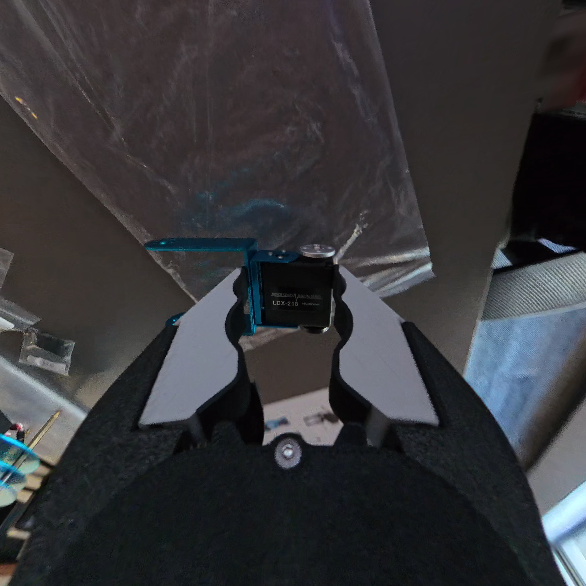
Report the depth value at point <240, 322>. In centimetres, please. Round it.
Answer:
10 centimetres
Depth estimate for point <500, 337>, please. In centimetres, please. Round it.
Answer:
129 centimetres
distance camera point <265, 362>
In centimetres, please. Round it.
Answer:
25 centimetres
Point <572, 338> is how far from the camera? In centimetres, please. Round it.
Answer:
128 centimetres
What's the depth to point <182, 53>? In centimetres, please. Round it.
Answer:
12 centimetres
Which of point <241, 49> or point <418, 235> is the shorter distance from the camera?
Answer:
Point <241, 49>
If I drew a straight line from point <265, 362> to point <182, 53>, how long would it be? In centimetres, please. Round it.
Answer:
22 centimetres
